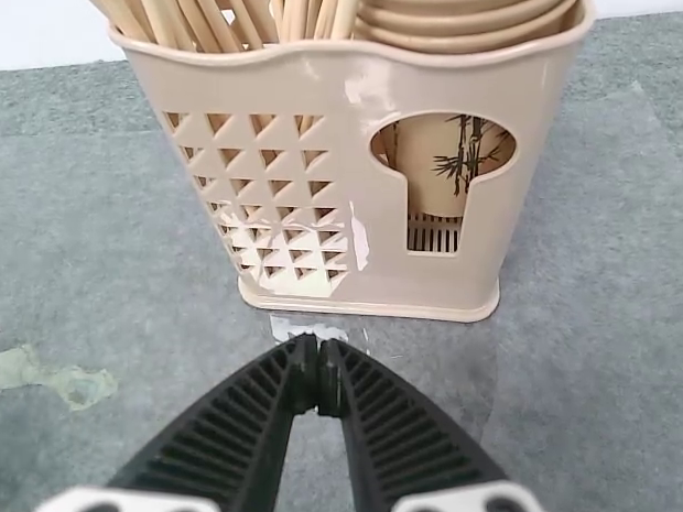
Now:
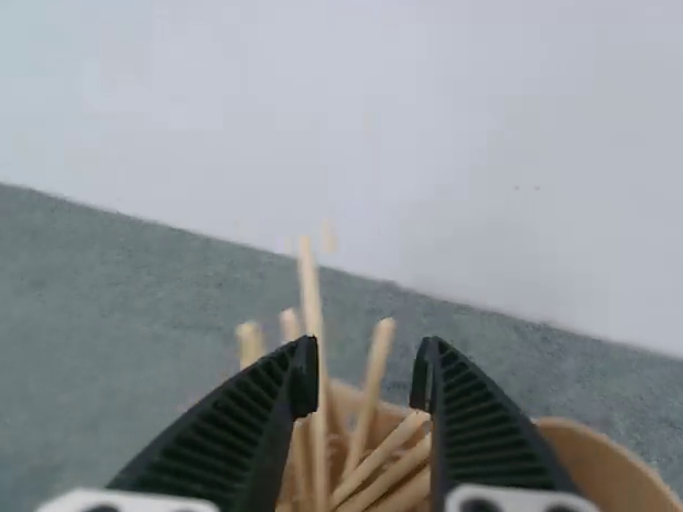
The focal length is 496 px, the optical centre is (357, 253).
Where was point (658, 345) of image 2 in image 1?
[641, 7]
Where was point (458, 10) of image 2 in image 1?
out of view
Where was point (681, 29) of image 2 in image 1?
out of view
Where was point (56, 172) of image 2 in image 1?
[4, 55]
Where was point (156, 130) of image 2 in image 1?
out of view
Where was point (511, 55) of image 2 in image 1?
out of view
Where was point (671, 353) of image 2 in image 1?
[658, 12]
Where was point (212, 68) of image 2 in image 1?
out of view
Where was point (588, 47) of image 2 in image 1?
out of view
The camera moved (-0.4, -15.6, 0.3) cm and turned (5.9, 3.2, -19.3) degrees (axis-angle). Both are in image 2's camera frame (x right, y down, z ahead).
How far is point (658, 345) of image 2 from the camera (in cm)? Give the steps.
Match in image 1: (641, 7)
Lens distortion: small
Without the rotation = (641, 7) rotated by (-5.9, -3.2, 19.3) degrees = (649, 168)
Disparity in y = 168 - 345 = -177 px
Pixels from centre = 168 - 253 = -85 px
Depth = (focal length * move down - pixels from centre * move ahead) / disparity = (496 * (-15.6) - (-85) * 0.3) / (-177) = (-7737.6 - (-25.5)) / (-177) = -7712.1 / (-177) = 43.6 cm
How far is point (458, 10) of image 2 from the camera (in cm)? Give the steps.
Match in image 1: out of view, so can't triangulate
Depth by eye ~ 28.5 cm
